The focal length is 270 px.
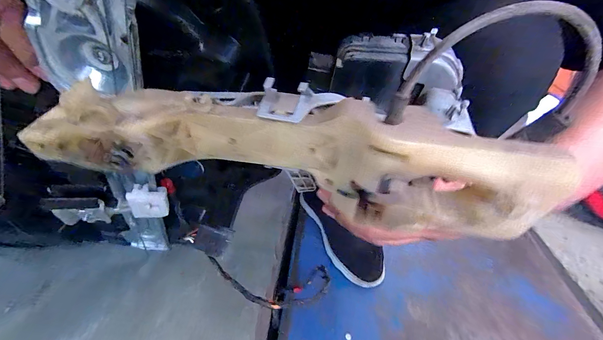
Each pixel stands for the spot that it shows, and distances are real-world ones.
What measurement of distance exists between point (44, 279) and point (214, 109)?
59.9 centimetres

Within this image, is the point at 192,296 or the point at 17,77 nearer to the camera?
the point at 17,77

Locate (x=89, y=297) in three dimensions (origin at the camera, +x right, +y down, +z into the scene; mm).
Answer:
(-379, 227, 473)

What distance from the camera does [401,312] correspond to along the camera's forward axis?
481 millimetres

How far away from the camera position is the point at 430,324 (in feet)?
1.542

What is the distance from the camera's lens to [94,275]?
0.505 m

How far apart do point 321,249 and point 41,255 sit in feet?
1.837

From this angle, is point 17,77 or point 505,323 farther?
point 505,323

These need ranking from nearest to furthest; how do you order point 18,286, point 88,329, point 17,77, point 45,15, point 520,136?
point 520,136, point 45,15, point 17,77, point 88,329, point 18,286

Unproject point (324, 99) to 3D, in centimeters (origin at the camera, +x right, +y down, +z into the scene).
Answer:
(1.3, -4.0, 15.0)

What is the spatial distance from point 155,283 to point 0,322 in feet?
0.763

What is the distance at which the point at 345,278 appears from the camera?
0.519 meters

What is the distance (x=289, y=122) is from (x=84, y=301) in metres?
0.561

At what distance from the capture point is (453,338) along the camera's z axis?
45.5 centimetres

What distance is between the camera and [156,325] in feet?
1.437

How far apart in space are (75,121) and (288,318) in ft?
1.432

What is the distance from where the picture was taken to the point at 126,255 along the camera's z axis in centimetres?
53.6

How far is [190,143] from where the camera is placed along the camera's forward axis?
162mm

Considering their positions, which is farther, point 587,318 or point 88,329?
point 587,318

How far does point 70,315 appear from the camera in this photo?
44.9cm

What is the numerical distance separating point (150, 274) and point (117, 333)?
0.339 feet

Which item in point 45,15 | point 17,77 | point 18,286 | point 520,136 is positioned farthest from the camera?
point 18,286

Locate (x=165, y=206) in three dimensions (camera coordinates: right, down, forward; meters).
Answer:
(-0.156, 0.041, 0.303)
